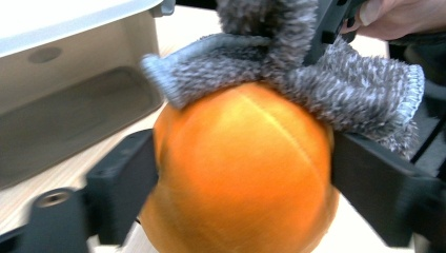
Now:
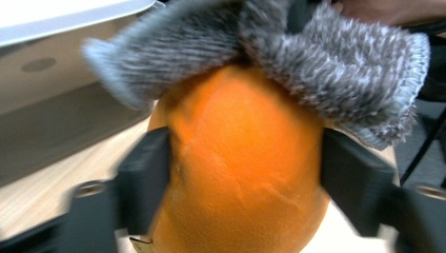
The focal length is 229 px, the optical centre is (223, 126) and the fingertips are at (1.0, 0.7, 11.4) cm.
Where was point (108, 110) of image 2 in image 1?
[121, 101]
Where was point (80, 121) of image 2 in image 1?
[94, 113]
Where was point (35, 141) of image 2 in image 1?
[52, 134]
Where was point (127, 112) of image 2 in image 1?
[140, 103]
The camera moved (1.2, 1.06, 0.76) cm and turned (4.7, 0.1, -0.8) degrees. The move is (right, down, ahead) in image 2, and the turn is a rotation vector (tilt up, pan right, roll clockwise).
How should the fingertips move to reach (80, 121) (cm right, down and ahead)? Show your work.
In image 1: (94, 113)
Lens distortion: small
Corrected for the turn = (94, 113) rotated by (-4.7, -0.1, 0.8) degrees = (94, 130)
Disparity in x = 94 - 80 = 14 px
Pixels from centre = 94 - 223 = -129 px
Depth = (focal length · move right - pixels from centre · move ahead) / disparity = (229 · 1.2 - (-129) · 0.76) / 14 = (274.8 - (-98.04)) / 14 = 372.84 / 14 = 26.6 cm
Right of the camera = (x - centre x) · depth / focal length = (80 - 223) · 26.6 / 229 = -16.6 cm
Down from the camera = (y - centre y) · depth / focal length = (121 - 126) · 26.6 / 229 = -0.6 cm
From the fingertips = (right, down, depth) - fingertips = (-16.6, -0.6, 26.6) - (1.0, 0.7, 11.4) = (-17.6, -1.3, 15.2) cm
Between the fingers? no
